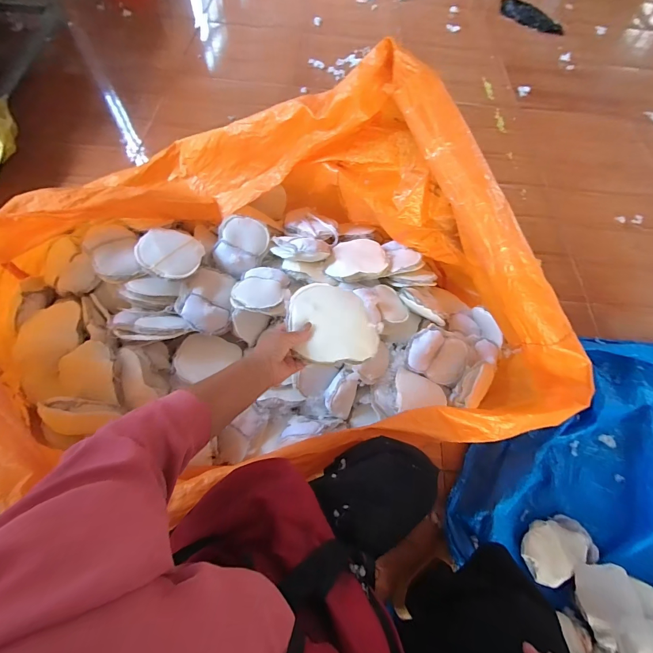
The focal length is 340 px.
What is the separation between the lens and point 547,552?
81.5 centimetres

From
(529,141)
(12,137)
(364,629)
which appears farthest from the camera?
(529,141)

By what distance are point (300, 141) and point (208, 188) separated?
331 millimetres

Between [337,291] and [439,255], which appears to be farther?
[439,255]

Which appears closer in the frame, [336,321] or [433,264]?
[336,321]

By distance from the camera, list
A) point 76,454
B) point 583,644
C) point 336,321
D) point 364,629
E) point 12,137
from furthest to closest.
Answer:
1. point 12,137
2. point 583,644
3. point 336,321
4. point 364,629
5. point 76,454

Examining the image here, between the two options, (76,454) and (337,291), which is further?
(337,291)

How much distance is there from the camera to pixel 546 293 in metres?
0.722

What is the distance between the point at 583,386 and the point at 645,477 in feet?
1.509

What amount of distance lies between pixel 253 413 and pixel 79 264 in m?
0.579

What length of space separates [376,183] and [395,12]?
1882mm

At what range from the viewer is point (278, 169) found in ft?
2.987

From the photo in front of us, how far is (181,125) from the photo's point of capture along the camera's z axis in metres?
1.696

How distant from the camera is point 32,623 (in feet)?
0.507

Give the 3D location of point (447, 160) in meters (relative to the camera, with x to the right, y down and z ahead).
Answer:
(0.237, -0.324, 0.665)

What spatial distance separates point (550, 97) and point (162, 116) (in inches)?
79.76

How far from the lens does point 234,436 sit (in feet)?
2.802

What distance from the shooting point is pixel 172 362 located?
0.838 meters

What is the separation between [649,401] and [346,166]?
112.6 centimetres

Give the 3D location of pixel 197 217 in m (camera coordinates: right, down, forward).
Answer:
(-0.367, -0.310, 0.966)

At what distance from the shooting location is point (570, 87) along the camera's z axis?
1.878 m

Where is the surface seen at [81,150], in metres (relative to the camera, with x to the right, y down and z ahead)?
(-1.280, -0.922, 1.778)

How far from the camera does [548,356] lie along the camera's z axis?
764mm
